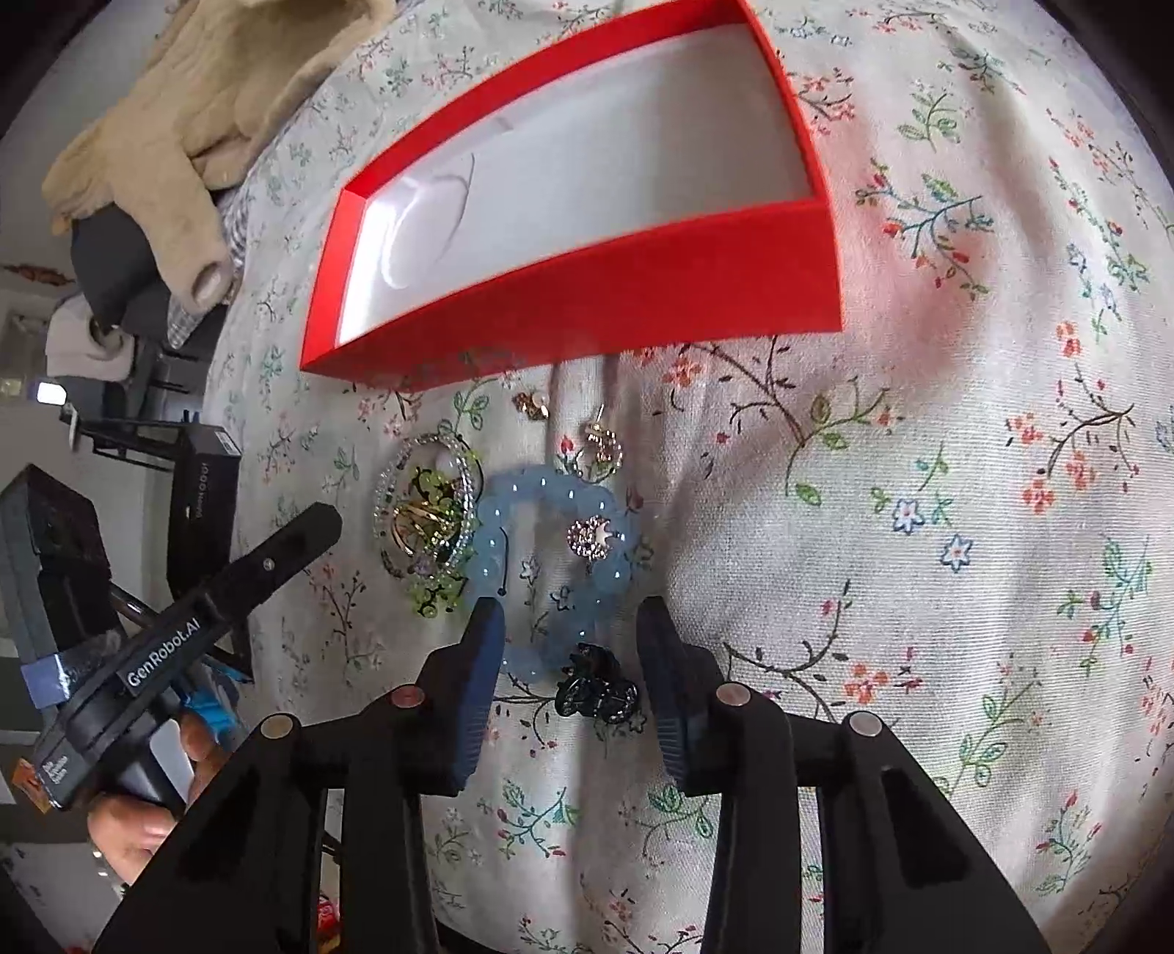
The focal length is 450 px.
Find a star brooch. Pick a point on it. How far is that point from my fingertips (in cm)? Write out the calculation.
Where the fingertips would meet: at (578, 619), depth: about 12.9 cm
Star brooch: at (591, 535), depth: about 14.0 cm
Forward = object depth - fingertip depth = 14.0 - 12.9 = 1.1 cm
Right of the fingertips: about 0.4 cm
Down from the fingertips: about -2.4 cm
Distance = sqrt(forward^2 + right^2 + down^2) = sqrt(1.1^2 + 0.4^2 + (-2.4)^2) = 2.7 cm
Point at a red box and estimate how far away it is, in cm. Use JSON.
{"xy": [587, 301], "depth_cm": 9.9}
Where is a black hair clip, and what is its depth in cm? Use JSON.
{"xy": [594, 686], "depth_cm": 12.4}
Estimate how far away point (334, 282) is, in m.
0.155
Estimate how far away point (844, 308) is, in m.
0.098
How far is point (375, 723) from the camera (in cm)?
7.0
